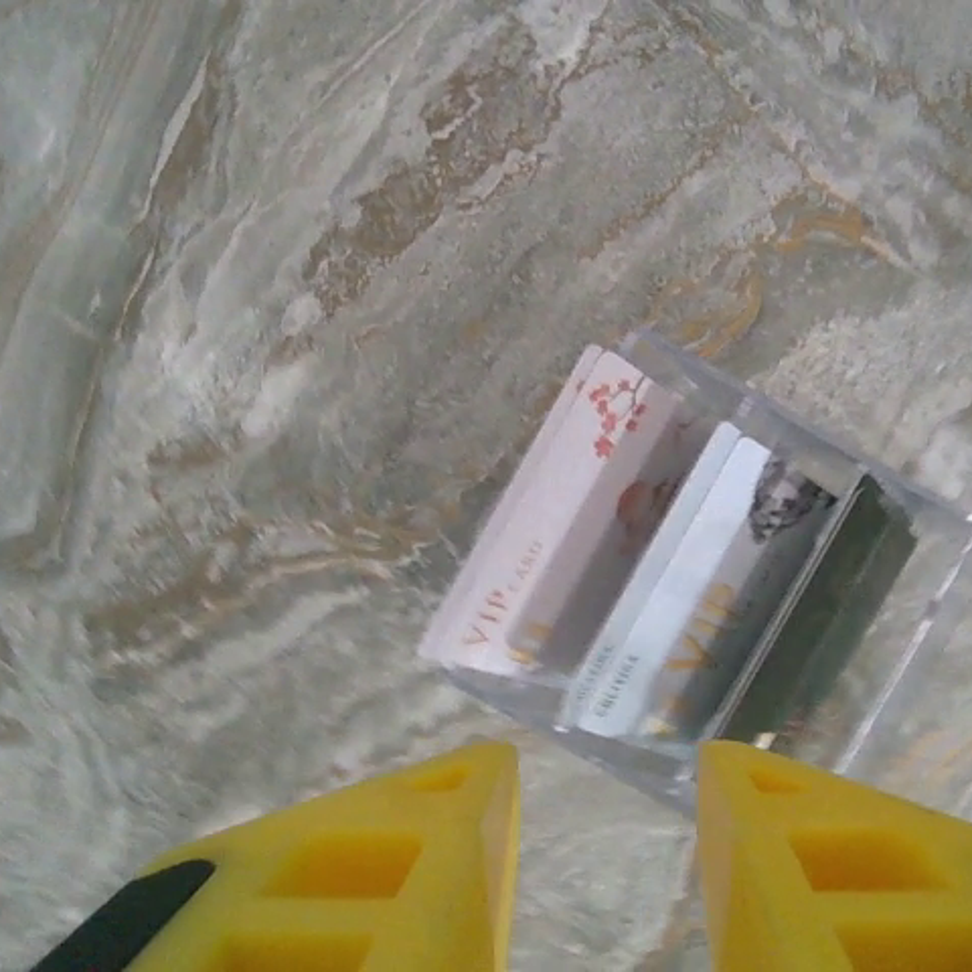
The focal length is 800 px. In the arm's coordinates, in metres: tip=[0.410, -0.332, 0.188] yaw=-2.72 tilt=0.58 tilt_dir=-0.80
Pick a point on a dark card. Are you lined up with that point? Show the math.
Dark card: at (829, 608)
Where the gripper would land: (706, 659)
Offset right in the image ≈ 0.033 m
Offset up in the image ≈ 0.014 m
Image right, in the arm's axes = (cos(yaw), sin(yaw)) = (cos(-2.72), sin(-2.72)) = (-0.912, -0.409)
Image up, in the arm's axes = (-sin(yaw), cos(yaw)) = (0.409, -0.912)
Move = offset right × image right + offset up × image up = 0.033 × (-0.912, -0.409) + 0.014 × (0.409, -0.912) = (-0.024, -0.026) m
Goal = tip + move = (0.410, -0.332) + (-0.024, -0.026) = (0.386, -0.358) m
Length of the move = √((-0.024)² + (-0.026)²) = 0.035 m
Lined up (within 0.02 m)? 0.035 ≥ 0.02, so no
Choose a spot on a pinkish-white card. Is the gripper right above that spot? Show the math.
Pinkish-white card: at (555, 507)
Where the gripper would land: (706, 659)
Offset right in the image ≈ -0.035 m
Offset up in the image ≈ 0.040 m
Image right, in the arm's axes = (cos(yaw), sin(yaw)) = (cos(-2.72), sin(-2.72)) = (-0.912, -0.409)
Image up, in the arm's axes = (-sin(yaw), cos(yaw)) = (0.409, -0.912)
Move = offset right × image right + offset up × image up = -0.035 × (-0.912, -0.409) + 0.040 × (0.409, -0.912) = (0.048, -0.022) m
Goal = tip + move = (0.410, -0.332) + (0.048, -0.022) = (0.458, -0.354) m
Length of the move = √(0.048² + (-0.022)²) = 0.053 m
Lined up (within 0.02 m)? 0.053 ≥ 0.02, so no
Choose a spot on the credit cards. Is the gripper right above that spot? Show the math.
Credit cards: at (677, 578)
Where the gripper would land: (706, 659)
Offset right in the image ≈ -0.005 m
Offset up in the image ≈ 0.022 m
Image right, in the arm's axes = (cos(yaw), sin(yaw)) = (cos(-2.72), sin(-2.72)) = (-0.912, -0.409)
Image up, in the arm's axes = (-sin(yaw), cos(yaw)) = (0.409, -0.912)
Move = offset right × image right + offset up × image up = -0.005 × (-0.912, -0.409) + 0.022 × (0.409, -0.912) = (0.014, -0.018) m
Goal = tip + move = (0.410, -0.332) + (0.014, -0.018) = (0.424, -0.350) m
Length of the move = √(0.014² + (-0.018)²) = 0.023 m
Lined up (within 0.02 m)? 0.023 ≥ 0.02, so no
